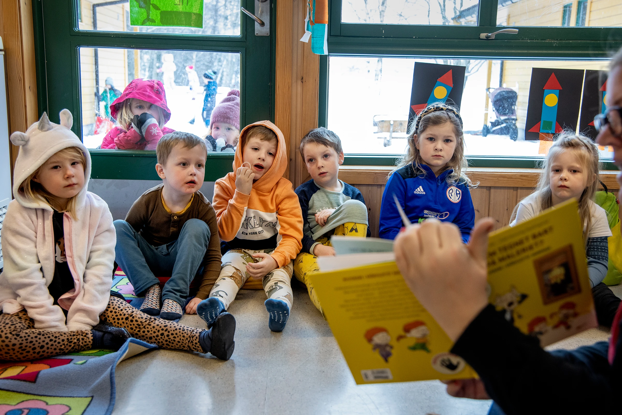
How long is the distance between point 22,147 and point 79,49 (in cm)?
95

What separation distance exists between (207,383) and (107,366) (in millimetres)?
274

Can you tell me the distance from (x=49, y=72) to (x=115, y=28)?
1.23 ft

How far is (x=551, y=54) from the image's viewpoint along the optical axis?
85.4 inches

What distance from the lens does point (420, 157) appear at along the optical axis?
2033 mm

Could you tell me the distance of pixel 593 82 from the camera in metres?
2.23

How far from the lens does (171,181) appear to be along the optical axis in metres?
1.75

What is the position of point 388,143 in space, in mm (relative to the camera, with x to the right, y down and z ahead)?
(396, -324, 2307)

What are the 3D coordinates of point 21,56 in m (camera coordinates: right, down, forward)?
(-1.27, -0.66, 1.99)

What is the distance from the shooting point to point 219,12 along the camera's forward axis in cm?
210

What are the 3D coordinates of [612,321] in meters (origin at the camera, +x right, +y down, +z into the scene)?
(1.05, 0.40, 1.59)

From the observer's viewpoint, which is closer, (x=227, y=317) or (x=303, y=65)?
(x=227, y=317)

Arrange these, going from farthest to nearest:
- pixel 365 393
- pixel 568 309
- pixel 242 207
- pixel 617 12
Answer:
1. pixel 617 12
2. pixel 242 207
3. pixel 365 393
4. pixel 568 309

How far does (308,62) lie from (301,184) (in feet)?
1.84

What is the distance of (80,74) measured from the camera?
213 cm

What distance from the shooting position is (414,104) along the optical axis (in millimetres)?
2227

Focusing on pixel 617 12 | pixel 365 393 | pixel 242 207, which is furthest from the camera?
pixel 617 12

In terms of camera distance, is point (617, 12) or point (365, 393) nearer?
point (365, 393)

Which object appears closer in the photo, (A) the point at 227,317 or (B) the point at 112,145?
(A) the point at 227,317

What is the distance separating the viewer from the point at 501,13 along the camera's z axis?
7.01ft

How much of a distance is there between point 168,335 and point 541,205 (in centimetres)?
149

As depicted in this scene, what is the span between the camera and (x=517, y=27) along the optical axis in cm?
214

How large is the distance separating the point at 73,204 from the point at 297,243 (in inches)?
33.0
